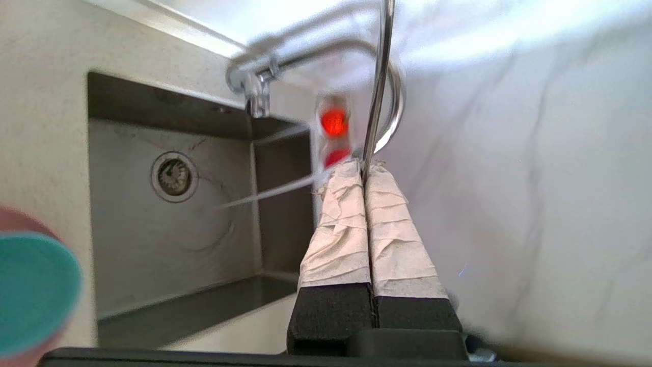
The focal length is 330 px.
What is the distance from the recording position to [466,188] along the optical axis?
2.570 ft

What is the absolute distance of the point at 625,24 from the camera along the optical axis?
24.75 inches

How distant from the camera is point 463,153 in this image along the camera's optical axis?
0.789 metres

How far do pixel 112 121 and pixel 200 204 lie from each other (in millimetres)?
274

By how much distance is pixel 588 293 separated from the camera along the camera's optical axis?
647 millimetres

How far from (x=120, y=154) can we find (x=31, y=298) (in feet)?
1.339

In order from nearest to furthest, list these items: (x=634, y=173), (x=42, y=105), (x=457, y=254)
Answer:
(x=42, y=105) → (x=634, y=173) → (x=457, y=254)

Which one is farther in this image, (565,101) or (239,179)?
(239,179)

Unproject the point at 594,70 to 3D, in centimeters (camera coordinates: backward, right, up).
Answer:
(-65.3, 53.1, 23.3)

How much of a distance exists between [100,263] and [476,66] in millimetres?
920

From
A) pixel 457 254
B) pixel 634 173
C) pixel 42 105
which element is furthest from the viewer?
pixel 457 254

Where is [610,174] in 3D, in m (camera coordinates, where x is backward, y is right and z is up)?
(-0.634, 0.547, 0.026)

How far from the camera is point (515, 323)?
716 mm

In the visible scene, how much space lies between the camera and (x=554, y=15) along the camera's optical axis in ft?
1.977

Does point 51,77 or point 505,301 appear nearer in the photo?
point 51,77

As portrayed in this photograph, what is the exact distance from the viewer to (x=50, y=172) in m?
0.406

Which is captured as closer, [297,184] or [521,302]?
[521,302]

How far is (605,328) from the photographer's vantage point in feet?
2.072

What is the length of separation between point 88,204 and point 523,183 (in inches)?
31.33

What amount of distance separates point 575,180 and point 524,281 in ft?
0.767

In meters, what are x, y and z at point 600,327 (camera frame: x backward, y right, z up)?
(-0.635, 0.528, -0.269)

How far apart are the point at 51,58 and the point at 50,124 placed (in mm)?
86

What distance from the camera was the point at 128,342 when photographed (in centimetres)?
53.3
